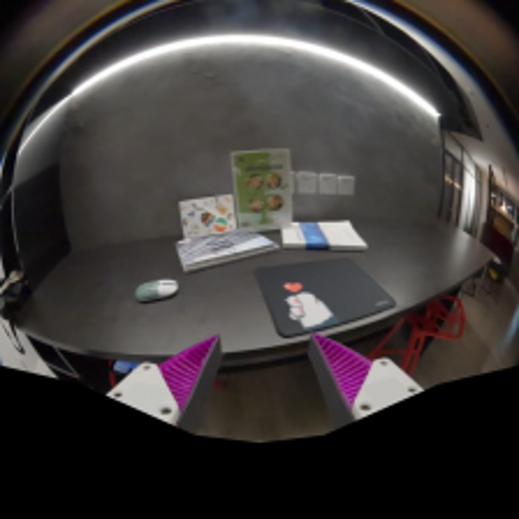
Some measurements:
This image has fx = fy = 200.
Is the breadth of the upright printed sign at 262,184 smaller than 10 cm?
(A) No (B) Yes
(A) No

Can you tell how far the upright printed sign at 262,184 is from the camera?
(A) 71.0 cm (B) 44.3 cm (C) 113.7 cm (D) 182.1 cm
(A) 71.0 cm

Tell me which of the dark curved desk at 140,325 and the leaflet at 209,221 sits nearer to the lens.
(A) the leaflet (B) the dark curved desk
(B) the dark curved desk

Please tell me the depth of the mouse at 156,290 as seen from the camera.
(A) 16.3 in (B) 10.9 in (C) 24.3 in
(A) 16.3 in

